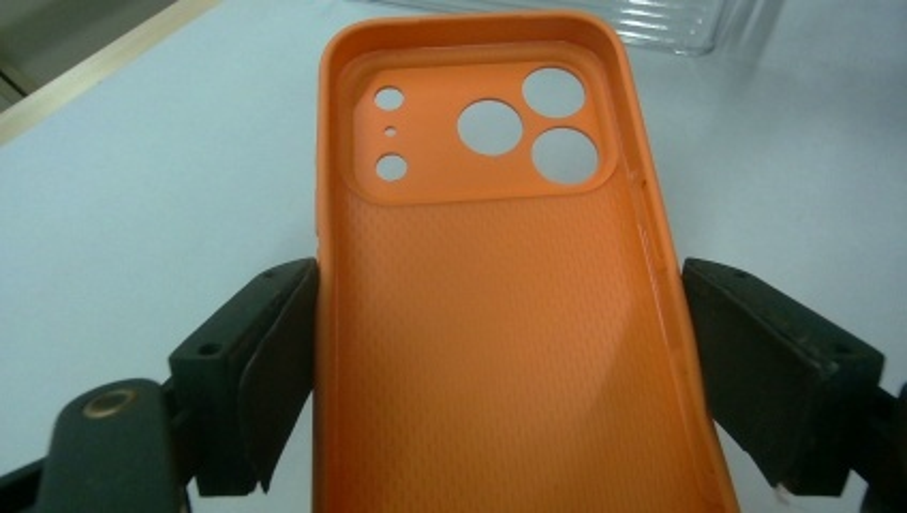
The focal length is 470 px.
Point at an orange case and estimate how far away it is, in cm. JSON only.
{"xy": [508, 387], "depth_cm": 8.7}
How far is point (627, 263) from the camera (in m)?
0.095
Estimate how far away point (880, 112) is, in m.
0.190
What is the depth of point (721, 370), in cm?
7.8
